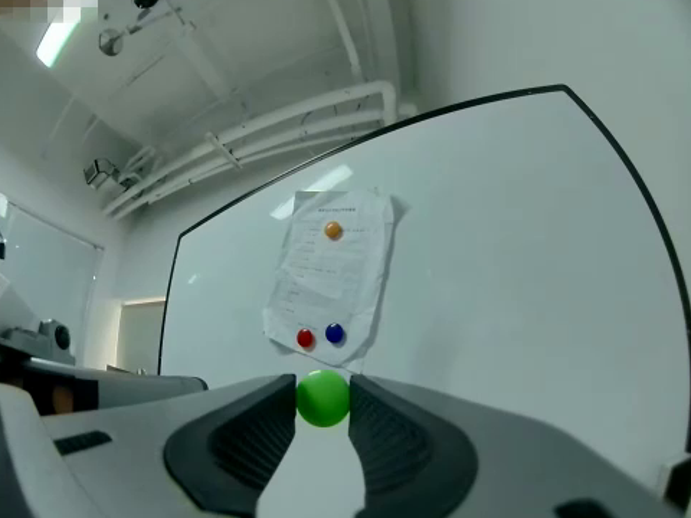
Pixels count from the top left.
Can you estimate how long the paper near column 330, row 281 is? Use centimeters. Return JSON.
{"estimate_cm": 29.4}

